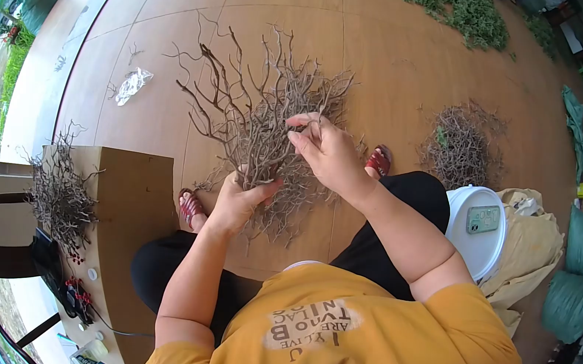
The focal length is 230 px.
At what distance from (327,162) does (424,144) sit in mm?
748

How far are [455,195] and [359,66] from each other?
632 millimetres

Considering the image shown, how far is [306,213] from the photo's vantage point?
0.810 m

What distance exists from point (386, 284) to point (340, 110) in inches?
25.62

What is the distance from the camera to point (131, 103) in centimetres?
80.8

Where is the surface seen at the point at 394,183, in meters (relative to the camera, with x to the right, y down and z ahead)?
(0.204, 0.003, 0.417)

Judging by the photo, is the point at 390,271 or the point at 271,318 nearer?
the point at 271,318

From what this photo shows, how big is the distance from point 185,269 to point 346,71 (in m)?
0.869

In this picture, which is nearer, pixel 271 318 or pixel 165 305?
pixel 271 318

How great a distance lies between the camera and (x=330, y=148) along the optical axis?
285 mm

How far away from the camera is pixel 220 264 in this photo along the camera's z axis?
35.1 centimetres

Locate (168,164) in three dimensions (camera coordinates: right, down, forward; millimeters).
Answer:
(-343, -49, 568)

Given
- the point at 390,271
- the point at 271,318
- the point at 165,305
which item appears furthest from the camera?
the point at 390,271

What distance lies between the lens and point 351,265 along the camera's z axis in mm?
424

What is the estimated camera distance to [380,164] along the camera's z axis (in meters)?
0.775

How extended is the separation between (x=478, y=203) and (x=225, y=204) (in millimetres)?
670

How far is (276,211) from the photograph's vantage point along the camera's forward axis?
2.671 feet

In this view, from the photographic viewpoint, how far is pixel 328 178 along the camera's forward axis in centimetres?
29.3

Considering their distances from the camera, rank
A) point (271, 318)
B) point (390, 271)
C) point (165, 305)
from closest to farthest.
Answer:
point (271, 318) → point (165, 305) → point (390, 271)

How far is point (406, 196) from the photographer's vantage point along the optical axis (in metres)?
0.390

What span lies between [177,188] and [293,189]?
1.493 feet

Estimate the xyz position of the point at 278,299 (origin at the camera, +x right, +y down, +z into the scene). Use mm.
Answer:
(-22, 202, 355)
